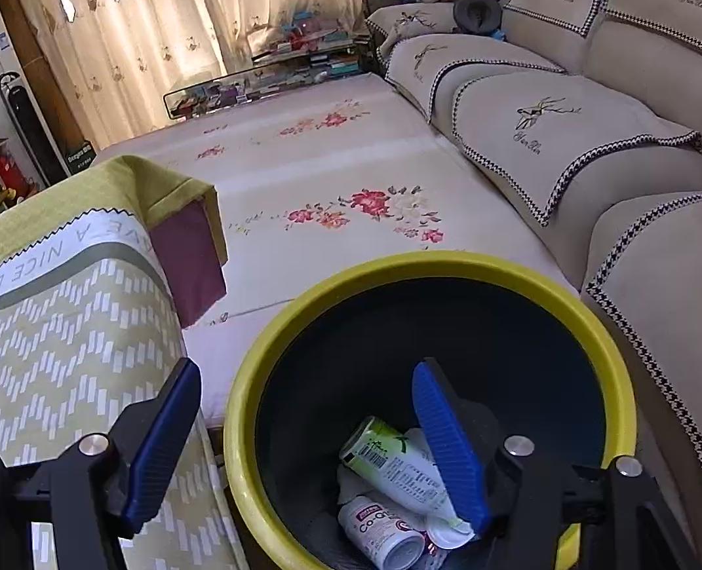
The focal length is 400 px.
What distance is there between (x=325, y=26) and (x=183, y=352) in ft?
8.469

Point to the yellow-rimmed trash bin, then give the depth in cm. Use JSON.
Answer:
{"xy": [440, 269], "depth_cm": 27.9}

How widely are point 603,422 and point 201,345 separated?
83.5 centimetres

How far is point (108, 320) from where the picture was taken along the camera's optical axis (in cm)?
21.5

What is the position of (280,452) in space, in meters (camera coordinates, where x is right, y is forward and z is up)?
(-0.046, 0.260, -0.116)

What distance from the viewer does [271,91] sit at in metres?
2.135

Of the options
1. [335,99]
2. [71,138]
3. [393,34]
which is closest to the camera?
[393,34]

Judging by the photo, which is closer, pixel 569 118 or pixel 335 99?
pixel 569 118

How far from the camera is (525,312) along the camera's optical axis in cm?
26.0

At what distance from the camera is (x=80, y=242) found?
10.70 inches

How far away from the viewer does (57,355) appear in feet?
0.654

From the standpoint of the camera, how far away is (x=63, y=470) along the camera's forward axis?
0.058 metres

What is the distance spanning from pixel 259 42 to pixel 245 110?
69.4cm

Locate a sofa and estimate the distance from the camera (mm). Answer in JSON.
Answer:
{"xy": [637, 164], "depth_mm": 666}

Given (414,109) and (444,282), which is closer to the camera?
(444,282)

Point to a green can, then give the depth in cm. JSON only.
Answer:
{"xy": [391, 459], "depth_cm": 32.2}

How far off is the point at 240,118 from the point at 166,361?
199.2 cm

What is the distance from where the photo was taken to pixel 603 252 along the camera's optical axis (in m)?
0.645

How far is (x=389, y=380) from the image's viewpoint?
33.4cm

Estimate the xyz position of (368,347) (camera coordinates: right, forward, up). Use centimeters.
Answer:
(1.3, 30.6, -4.8)

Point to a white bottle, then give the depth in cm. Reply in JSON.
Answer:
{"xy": [378, 534], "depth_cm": 29.5}
